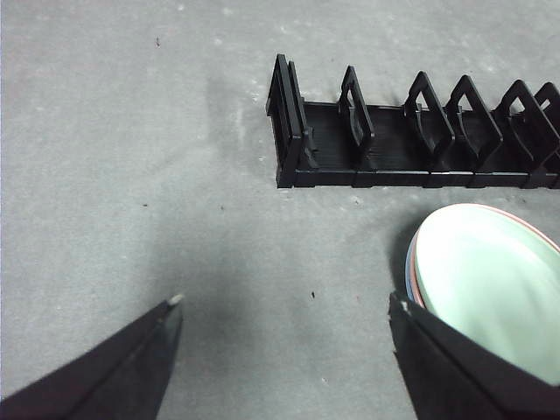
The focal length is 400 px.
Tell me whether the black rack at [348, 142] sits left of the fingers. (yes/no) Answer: No.
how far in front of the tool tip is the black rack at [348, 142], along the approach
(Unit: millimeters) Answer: 357 mm forward.
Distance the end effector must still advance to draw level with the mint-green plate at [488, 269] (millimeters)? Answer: About 260 mm, forward only.
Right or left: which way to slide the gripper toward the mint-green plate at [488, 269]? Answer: Right, as far as I can tell.
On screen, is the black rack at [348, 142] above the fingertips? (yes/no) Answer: Yes.
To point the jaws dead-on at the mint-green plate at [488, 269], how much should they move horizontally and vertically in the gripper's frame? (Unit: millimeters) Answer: Move 208 mm right and 130 mm down.
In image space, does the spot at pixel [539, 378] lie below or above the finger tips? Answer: The spot at pixel [539, 378] appears below the finger tips in the photo.
